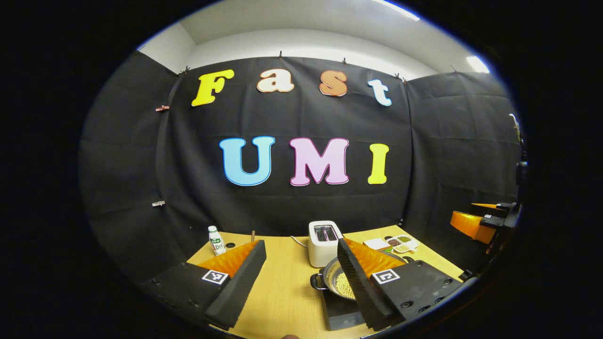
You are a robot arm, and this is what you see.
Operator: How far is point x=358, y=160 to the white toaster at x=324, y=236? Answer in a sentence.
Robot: Measured in 3D, the distance from point x=358, y=160 to the white toaster at x=324, y=236 is 573 millimeters.
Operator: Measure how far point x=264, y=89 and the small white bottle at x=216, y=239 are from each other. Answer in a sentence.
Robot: Between point x=264, y=89 and the small white bottle at x=216, y=239, the distance is 959 millimeters.
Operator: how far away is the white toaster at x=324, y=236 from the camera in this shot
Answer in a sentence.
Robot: The distance between the lens and the white toaster at x=324, y=236 is 544 millimeters.
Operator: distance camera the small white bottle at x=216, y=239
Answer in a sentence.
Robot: Judging by eye, the small white bottle at x=216, y=239 is 500 millimeters from the camera.
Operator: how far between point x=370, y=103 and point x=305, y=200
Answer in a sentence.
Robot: Taking depth into account, point x=370, y=103 and point x=305, y=200 are 853 millimeters apart.
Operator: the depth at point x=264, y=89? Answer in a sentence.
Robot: Looking through the camera, point x=264, y=89 is about 794 millimeters away.
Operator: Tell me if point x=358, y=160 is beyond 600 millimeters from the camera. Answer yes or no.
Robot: yes
